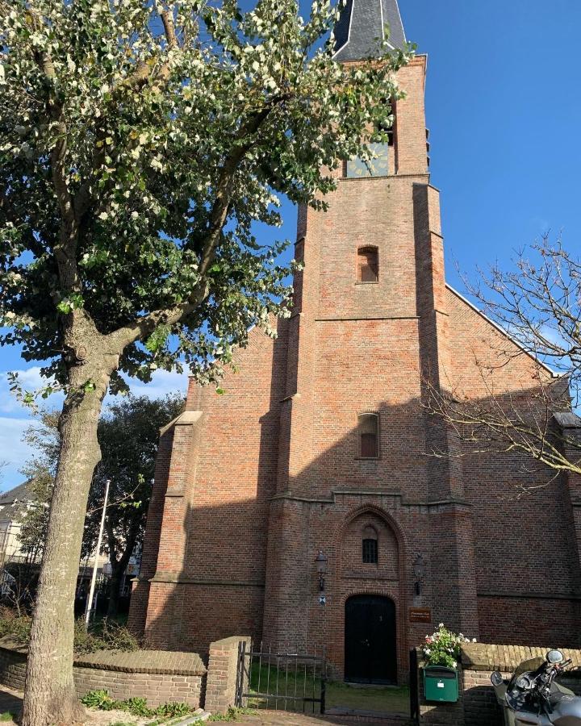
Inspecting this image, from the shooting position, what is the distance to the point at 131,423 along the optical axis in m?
28.1

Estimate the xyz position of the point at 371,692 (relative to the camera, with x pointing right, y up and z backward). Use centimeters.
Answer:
(193, -785, -1347)

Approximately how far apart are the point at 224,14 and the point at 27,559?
2201 cm

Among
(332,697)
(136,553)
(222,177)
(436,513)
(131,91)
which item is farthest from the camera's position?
(136,553)

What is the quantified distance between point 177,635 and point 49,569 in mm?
8837

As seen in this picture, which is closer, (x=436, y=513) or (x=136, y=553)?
(x=436, y=513)

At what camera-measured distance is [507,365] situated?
17312 mm

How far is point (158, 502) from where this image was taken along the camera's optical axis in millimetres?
17328

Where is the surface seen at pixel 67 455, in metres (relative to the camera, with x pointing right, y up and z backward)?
(-3.37, -1.39, -8.54)

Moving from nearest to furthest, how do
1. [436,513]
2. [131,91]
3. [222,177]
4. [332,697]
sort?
[131,91]
[222,177]
[332,697]
[436,513]

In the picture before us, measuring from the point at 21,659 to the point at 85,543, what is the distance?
738 inches

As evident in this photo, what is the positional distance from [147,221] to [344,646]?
12.0m

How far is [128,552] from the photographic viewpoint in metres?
29.4

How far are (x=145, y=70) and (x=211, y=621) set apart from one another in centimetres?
1363

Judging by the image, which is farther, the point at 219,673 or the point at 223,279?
the point at 223,279

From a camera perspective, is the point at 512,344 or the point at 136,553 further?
the point at 136,553

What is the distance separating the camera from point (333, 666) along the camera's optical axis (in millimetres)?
14633

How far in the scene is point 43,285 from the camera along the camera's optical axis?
1045 centimetres

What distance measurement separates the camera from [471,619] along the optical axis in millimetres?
14125

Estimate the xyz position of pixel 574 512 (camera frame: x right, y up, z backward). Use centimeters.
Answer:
(752, -397, -1501)

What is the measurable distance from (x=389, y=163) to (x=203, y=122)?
1325cm

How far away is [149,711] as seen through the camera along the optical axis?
353 inches

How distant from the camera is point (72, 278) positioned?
9.26 meters
